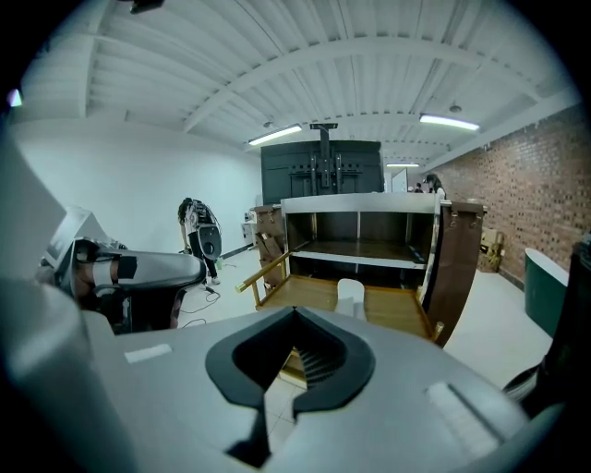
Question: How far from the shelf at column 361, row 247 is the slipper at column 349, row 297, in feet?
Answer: 1.4

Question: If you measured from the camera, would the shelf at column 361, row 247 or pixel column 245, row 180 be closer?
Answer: shelf at column 361, row 247

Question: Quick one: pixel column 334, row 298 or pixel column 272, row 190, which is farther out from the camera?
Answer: pixel column 272, row 190

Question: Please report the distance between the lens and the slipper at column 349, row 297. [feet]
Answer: 1.7

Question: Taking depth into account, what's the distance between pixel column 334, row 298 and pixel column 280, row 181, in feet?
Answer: 3.7

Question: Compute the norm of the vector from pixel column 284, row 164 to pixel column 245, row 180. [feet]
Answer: 9.1

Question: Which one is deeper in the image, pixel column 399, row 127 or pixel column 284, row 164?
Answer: pixel column 399, row 127

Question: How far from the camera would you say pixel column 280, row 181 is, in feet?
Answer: 4.3

